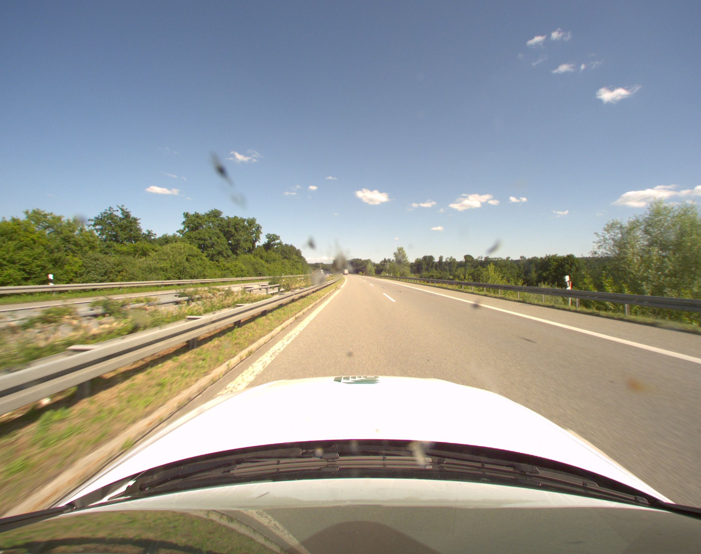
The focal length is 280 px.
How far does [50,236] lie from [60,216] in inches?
58.4

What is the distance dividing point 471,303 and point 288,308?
830cm

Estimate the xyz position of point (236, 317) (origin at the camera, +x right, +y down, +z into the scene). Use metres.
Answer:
(-2.46, 0.86, 5.99)

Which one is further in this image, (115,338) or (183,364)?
(183,364)

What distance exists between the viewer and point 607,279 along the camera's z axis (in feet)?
47.3

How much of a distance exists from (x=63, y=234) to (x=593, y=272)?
32.4 meters

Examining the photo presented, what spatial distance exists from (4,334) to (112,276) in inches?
909

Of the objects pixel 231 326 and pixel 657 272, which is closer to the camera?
pixel 231 326

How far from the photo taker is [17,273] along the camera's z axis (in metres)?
15.0

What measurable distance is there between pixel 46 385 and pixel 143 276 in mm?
26927

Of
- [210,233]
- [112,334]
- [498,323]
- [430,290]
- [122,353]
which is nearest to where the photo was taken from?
[122,353]

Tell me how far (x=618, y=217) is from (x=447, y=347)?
1571cm

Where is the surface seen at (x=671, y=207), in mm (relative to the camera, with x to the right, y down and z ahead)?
(15515, -3314, 13176)

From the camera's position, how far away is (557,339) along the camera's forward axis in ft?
19.6

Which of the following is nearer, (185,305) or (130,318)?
(130,318)

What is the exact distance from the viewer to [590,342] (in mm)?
5676

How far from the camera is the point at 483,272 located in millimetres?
26776

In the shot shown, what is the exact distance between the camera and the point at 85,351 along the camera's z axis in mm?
3049

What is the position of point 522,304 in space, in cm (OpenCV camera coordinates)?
(752, 118, 1207)

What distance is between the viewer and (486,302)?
13.1 metres

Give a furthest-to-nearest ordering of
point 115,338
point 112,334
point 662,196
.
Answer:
point 662,196 → point 112,334 → point 115,338

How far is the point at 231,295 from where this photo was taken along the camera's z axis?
7.74 m

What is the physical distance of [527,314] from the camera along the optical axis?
30.6ft
